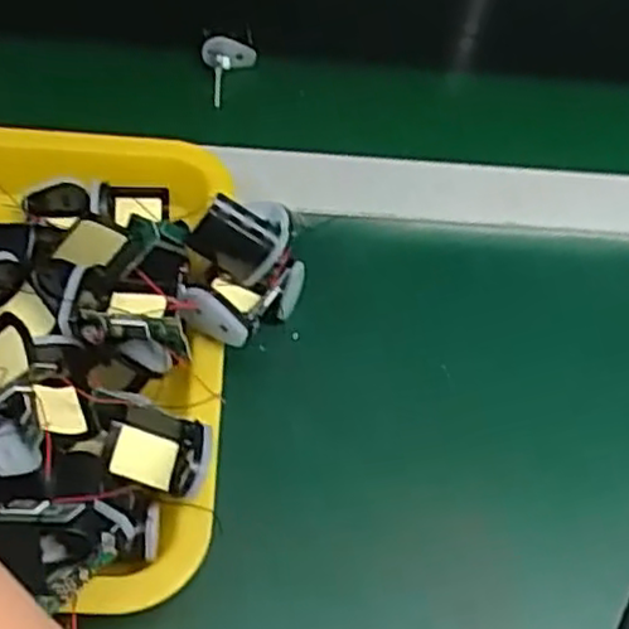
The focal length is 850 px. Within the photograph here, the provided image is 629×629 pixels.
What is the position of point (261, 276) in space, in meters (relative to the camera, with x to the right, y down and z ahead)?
(-0.026, -0.018, 0.414)

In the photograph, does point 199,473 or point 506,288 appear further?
point 506,288

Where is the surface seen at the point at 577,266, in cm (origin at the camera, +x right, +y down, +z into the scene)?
(15.3, -2.8, 49.6)

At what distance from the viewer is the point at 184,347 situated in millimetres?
360

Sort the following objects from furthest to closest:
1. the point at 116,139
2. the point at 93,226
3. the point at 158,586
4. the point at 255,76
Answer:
the point at 255,76, the point at 116,139, the point at 93,226, the point at 158,586

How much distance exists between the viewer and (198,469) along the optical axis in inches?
13.49

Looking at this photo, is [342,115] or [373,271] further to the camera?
[342,115]

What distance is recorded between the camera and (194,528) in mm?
343

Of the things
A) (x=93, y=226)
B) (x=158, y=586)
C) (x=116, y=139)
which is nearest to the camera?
(x=158, y=586)

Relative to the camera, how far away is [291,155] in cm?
51.7

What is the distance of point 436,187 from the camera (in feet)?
1.69

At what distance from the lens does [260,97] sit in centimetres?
59.9

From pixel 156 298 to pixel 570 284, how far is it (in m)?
0.25

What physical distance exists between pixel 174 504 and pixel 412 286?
202 mm

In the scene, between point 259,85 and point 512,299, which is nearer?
point 512,299

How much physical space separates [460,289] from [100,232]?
215mm

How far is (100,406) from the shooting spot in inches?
13.85

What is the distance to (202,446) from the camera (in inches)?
13.96

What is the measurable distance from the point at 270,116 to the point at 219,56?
0.07 metres

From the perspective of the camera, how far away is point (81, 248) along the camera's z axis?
0.38 metres

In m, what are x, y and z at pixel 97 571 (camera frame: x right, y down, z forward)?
(-0.086, 0.102, 0.333)

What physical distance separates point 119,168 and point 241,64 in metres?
0.14
